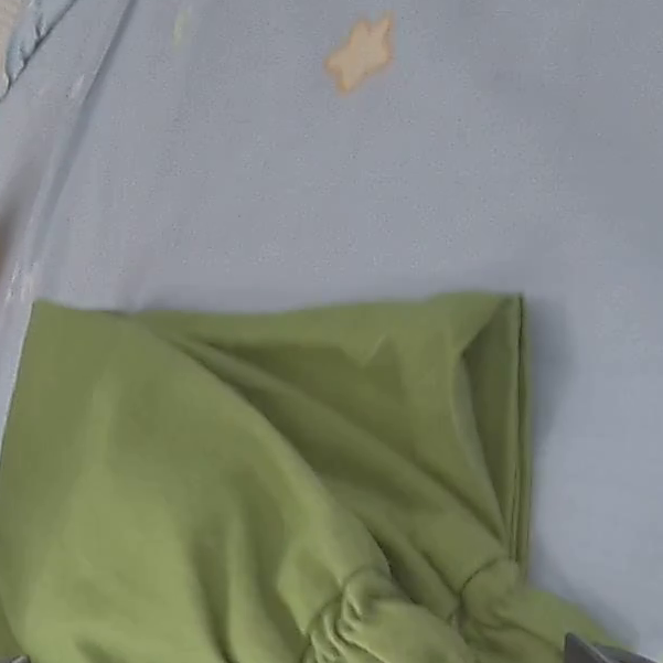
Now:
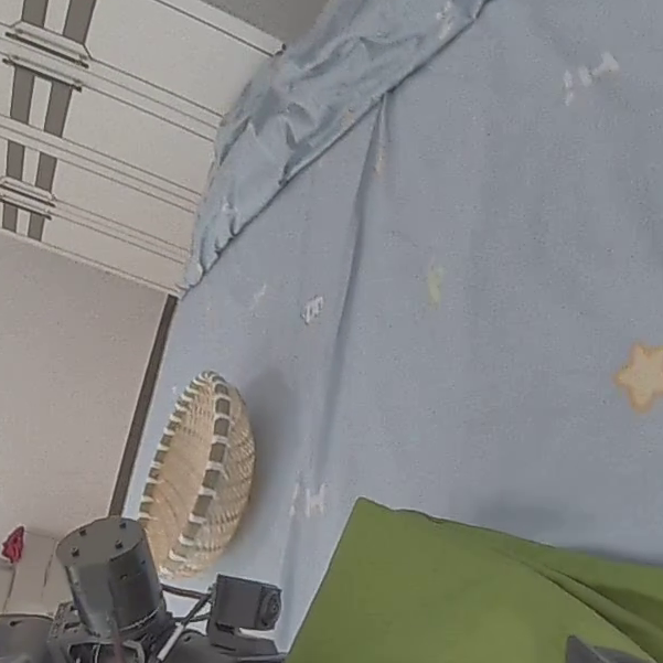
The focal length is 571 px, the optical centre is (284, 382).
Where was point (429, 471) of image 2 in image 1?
[122, 224]
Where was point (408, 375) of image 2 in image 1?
[131, 126]
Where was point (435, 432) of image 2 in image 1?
[136, 180]
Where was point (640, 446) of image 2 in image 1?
[336, 138]
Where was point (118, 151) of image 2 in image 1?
out of view
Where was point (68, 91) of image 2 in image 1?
out of view
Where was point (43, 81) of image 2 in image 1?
out of view
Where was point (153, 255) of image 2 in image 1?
out of view
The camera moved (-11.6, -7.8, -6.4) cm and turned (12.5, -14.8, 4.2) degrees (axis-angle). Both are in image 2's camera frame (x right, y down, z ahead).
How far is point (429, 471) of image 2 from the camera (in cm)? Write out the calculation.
Match in image 1: (122, 224)
Lens distortion: too large to triangulate
Depth by eye ≈ 40.2 cm
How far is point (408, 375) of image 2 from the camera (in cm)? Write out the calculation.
Match in image 1: (131, 126)
Lens distortion: too large to triangulate
Depth by eye ≈ 46.6 cm
